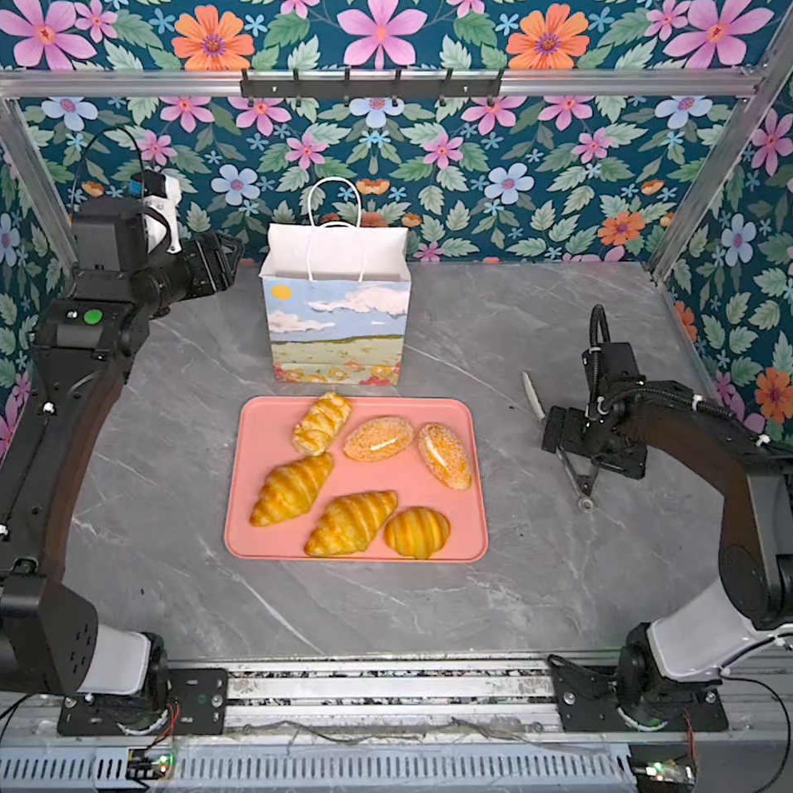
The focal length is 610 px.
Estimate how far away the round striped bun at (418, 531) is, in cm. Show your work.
Physical size ≈ 8.9 cm
Endpoints: (389, 517), (446, 545)
Size in pixels = √((446 − 389)² + (545 − 517)²) = 64 px
Distance = focal length × physical size ÷ size in pixels = 610 × 8.9 ÷ 64 = 84.8 cm
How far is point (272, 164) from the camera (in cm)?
109.2
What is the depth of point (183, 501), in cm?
92.8
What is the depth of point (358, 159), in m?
1.083
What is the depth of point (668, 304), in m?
1.231
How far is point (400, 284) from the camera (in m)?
0.847
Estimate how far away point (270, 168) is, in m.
1.102
